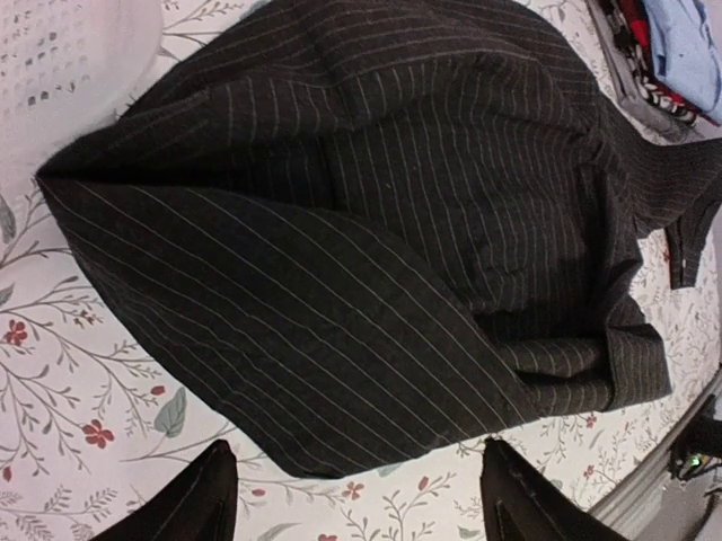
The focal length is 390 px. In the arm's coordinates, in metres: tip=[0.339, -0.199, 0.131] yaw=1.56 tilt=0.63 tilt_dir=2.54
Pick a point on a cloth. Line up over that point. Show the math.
Cloth: at (420, 211)
Where the gripper would land: (285, 381)
Error right in the picture ≈ 0.093 m
Error up in the picture ≈ 0.098 m
Picture right, in the arm's axes = (cos(yaw), sin(yaw)) = (cos(1.56), sin(1.56)) = (0.011, 1.000)
Picture up, in the arm's axes = (-sin(yaw), cos(yaw)) = (-1.000, 0.011)
Move = error right × picture right + error up × picture up = 0.093 × (0.011, 1.000) + 0.098 × (-1.000, 0.011) = (-0.097, 0.094) m
New position = tip + move = (0.339, -0.199) + (-0.097, 0.094) = (0.242, -0.105) m
Length of the move = √((-0.097)² + 0.094²) = 0.135 m
Already lined up (within 0.02 m)? 0.135 ≥ 0.02, so no
